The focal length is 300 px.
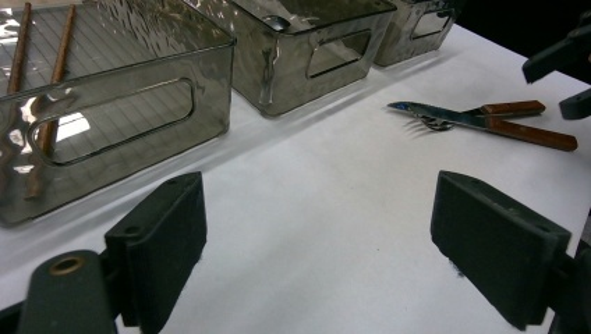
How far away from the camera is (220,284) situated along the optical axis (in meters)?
0.164

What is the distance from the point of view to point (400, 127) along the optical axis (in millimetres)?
291

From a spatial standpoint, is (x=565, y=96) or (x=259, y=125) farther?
(x=565, y=96)

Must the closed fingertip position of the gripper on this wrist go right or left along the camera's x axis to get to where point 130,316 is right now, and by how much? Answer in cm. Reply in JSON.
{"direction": "left", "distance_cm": 4.7}

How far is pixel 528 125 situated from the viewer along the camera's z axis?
0.339 metres

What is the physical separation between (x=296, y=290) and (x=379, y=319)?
0.160 ft

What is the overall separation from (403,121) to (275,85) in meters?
0.139

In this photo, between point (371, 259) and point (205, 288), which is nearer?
point (205, 288)

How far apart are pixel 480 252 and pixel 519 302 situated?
0.044 feet

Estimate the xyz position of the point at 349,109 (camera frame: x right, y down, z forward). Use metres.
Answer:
(0.052, -0.057, 0.295)

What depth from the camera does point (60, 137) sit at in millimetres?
204

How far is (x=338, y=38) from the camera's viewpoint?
0.823 ft

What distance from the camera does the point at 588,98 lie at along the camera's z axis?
240 mm

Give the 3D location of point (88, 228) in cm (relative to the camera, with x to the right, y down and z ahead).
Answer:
(-11.8, 3.5, 17.1)

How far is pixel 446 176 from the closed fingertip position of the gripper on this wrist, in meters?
0.043

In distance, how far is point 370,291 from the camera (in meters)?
0.176

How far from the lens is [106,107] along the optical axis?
231mm

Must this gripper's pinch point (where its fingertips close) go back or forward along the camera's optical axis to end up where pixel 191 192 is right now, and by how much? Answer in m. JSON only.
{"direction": "back", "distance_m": 0.028}

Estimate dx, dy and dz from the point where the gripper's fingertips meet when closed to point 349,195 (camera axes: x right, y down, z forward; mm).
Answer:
(30, 13, 109)

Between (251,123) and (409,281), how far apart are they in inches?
6.59

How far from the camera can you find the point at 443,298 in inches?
7.16

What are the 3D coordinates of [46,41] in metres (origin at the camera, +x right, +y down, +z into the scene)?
(-0.228, -0.116, 0.275)

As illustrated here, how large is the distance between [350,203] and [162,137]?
135mm

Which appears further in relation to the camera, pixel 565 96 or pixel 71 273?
pixel 565 96

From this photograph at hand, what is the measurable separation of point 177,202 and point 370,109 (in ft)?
0.842

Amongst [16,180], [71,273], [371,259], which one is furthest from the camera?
[371,259]

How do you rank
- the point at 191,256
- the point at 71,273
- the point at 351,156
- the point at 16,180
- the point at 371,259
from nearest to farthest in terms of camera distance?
the point at 71,273 → the point at 191,256 → the point at 16,180 → the point at 371,259 → the point at 351,156
